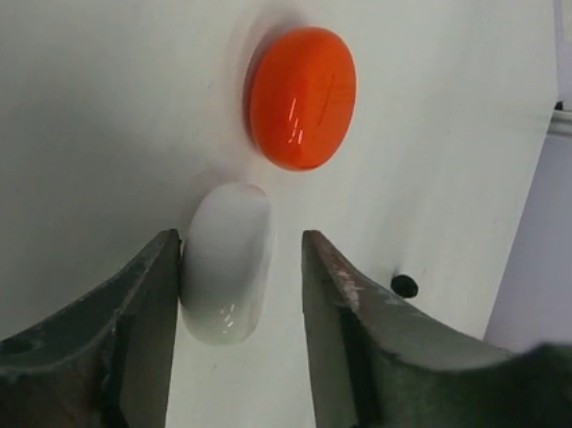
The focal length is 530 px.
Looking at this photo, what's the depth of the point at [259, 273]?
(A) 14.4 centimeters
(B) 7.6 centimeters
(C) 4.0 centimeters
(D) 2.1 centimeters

(A) 14.4 centimeters

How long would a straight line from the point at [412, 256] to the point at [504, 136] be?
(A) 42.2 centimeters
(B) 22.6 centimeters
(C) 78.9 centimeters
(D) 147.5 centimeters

(B) 22.6 centimeters

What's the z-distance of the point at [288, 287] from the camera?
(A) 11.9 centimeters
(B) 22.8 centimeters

(B) 22.8 centimeters

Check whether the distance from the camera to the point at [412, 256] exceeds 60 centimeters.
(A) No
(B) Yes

(A) No

